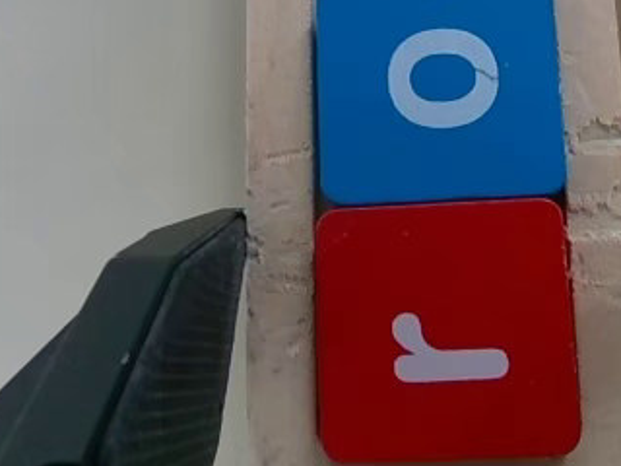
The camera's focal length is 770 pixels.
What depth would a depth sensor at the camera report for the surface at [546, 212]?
9.2 centimetres

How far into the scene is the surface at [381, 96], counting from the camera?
10.0 centimetres

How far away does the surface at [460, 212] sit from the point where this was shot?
9.5 centimetres

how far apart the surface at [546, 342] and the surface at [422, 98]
3.5 centimetres

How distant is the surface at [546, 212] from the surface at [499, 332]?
1.6 centimetres

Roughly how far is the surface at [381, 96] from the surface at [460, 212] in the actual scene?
1.9 centimetres

